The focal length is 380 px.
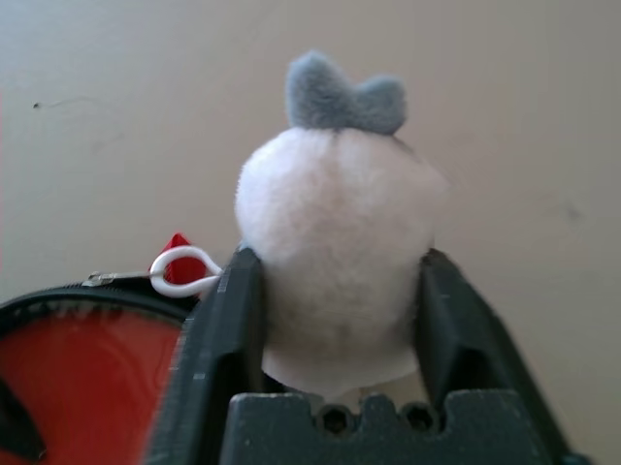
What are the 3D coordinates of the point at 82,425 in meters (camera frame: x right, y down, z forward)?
(-0.090, 0.079, 0.153)

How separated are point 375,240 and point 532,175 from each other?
122 mm

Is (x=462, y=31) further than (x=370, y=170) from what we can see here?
Yes

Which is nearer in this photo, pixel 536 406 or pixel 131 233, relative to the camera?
pixel 536 406

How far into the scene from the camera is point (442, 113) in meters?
0.21

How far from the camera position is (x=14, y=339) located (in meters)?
0.17

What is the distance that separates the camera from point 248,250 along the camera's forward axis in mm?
118

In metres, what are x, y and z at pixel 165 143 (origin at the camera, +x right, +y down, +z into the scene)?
(-0.083, -0.053, 0.227)

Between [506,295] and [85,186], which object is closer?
[506,295]

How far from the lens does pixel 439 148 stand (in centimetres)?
19.9

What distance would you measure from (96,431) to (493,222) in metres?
0.19

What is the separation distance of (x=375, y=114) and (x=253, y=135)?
11.8 centimetres

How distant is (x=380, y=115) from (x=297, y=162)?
3.0cm

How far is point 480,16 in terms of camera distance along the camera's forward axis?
242mm

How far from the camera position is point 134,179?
0.710ft

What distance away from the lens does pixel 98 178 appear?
221mm

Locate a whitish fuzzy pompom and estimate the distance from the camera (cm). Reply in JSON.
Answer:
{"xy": [335, 262], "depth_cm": 10.8}

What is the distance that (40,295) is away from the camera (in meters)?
0.17
